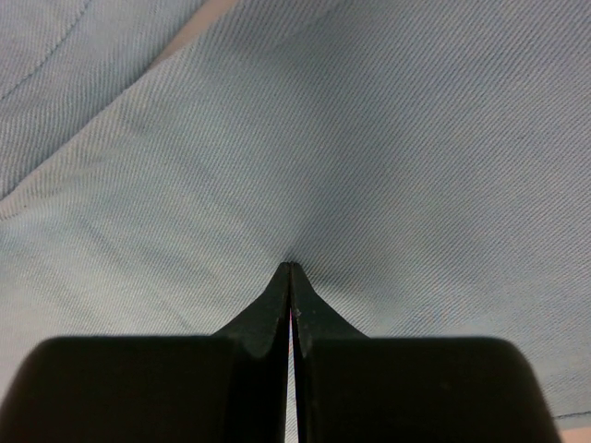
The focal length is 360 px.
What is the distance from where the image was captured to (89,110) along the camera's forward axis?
13.2 centimetres

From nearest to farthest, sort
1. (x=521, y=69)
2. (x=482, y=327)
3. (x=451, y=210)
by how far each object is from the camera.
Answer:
(x=521, y=69) < (x=451, y=210) < (x=482, y=327)

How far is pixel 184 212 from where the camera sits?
14.5 centimetres

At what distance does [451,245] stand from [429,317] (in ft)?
0.12

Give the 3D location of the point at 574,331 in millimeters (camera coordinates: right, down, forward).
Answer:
(113, 44, 144)

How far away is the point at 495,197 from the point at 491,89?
0.04 m

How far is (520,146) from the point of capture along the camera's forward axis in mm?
115

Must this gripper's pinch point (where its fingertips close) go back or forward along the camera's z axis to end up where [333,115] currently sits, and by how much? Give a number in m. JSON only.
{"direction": "back", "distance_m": 0.030}

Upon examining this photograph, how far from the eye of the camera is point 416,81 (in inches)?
4.35

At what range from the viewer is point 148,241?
0.15 m

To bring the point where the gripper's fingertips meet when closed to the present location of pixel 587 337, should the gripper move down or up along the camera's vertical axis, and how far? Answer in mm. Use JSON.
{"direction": "down", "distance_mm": 26}

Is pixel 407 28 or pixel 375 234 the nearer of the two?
pixel 407 28

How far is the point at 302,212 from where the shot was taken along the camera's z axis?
0.450ft

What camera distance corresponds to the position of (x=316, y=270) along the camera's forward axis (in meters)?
0.15

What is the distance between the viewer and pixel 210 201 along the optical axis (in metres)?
0.14

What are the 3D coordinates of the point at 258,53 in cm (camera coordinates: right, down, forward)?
(-1.1, -5.4, 11.4)

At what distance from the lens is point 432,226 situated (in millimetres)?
132

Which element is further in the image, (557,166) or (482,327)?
(482,327)

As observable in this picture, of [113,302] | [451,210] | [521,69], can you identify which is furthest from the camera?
[113,302]

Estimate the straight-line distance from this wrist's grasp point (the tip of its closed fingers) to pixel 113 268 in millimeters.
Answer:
81

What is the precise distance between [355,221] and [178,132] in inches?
2.86

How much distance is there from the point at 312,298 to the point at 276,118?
0.06 meters

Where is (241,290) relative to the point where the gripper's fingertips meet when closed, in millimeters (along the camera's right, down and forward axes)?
(-21, 9, 10)

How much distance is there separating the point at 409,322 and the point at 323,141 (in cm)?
8.6

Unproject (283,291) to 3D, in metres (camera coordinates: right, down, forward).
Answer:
(-0.003, 0.021, 0.112)
